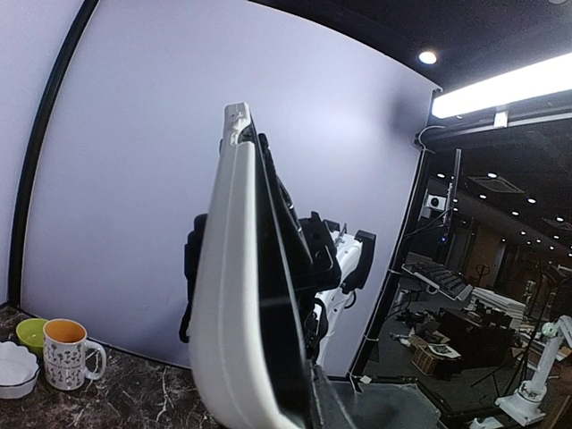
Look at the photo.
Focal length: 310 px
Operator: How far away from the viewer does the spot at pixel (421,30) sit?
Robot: ~1.779 m
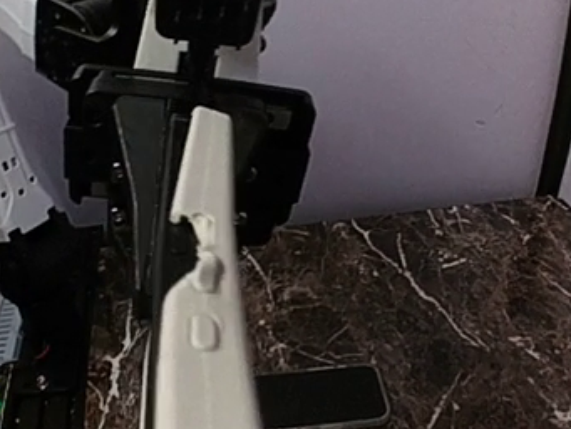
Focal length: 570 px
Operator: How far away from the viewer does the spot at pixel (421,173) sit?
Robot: ~0.857 m
